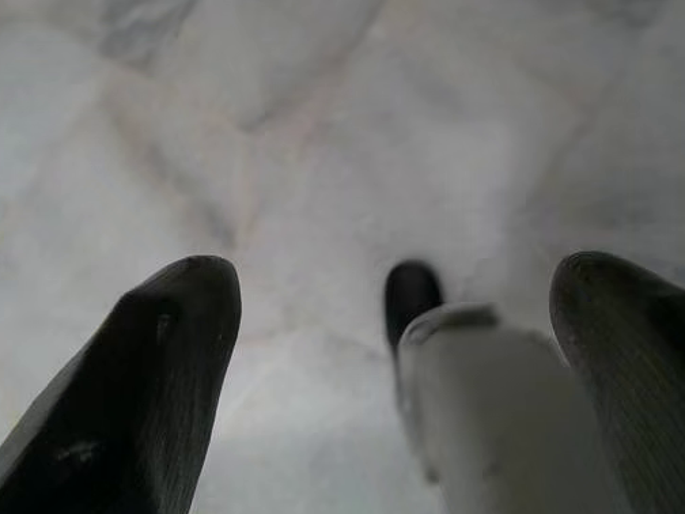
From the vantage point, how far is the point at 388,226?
0.661 meters

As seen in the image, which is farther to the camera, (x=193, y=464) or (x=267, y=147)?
(x=267, y=147)

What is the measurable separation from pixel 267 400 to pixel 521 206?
0.384m

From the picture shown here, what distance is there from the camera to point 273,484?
683 mm

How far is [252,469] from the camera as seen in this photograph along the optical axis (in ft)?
2.249

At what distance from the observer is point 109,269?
69.9cm

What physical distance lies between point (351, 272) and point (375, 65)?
0.251m

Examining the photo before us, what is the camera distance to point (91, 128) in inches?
27.65

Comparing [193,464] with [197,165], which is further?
[197,165]

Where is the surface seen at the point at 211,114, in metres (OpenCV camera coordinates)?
(-0.161, -0.175, 0.679)

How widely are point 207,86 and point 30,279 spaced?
333mm

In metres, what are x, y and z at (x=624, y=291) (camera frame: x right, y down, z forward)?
(0.041, 0.005, 0.080)

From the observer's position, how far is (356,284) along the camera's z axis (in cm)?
66.7

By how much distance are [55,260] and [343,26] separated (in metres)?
0.464

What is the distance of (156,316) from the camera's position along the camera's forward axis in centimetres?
7.2

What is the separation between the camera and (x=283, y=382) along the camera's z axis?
26.75 inches

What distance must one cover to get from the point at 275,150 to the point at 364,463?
392 mm

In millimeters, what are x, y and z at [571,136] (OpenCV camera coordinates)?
(277, -145, 656)

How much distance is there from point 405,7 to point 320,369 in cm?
45.0

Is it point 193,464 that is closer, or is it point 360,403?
point 193,464

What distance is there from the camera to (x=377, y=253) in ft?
2.177
